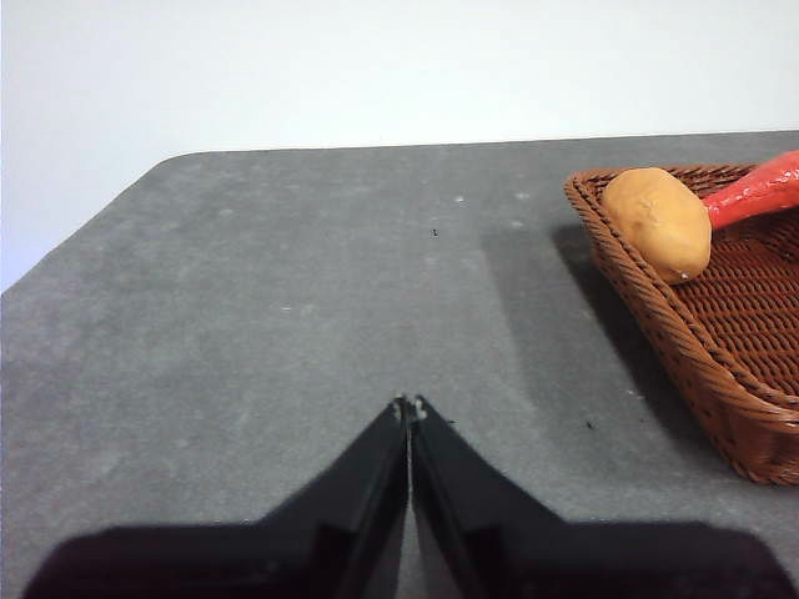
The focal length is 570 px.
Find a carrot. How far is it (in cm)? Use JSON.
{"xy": [755, 190], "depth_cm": 40.8}
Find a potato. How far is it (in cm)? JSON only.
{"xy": [658, 224], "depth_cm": 36.3}
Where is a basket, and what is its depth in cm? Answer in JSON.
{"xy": [699, 338], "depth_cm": 25.5}
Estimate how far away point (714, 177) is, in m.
0.446
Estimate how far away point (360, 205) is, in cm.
57.1
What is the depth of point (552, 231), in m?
0.503
